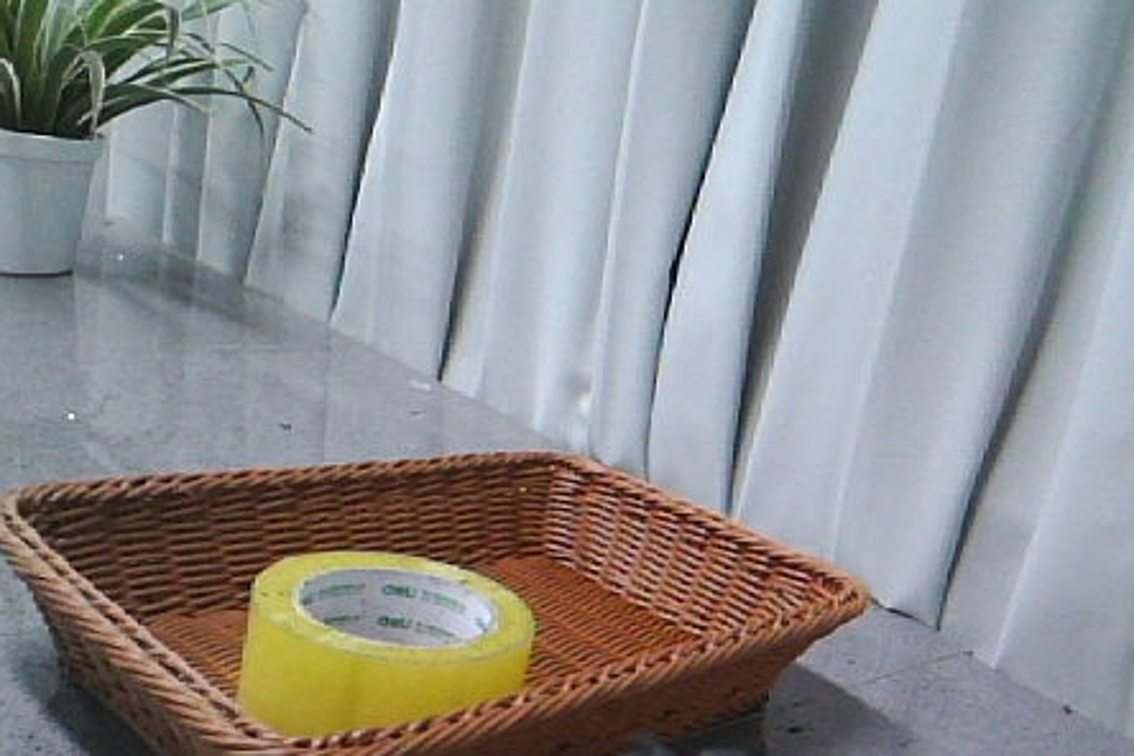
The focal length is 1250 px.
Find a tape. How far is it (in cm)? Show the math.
Position in the image: (333, 667)
Edges: (246, 644), (529, 644)
Apparent size = 529 − 246 = 283 px
Actual size ≈ 10.4 cm
Distance = focal length × actual size / apparent size = 1250 × 10.4 / 283 = 45.9 cm
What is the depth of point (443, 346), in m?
1.126
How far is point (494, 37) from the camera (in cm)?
105.0
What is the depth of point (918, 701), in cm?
67.3
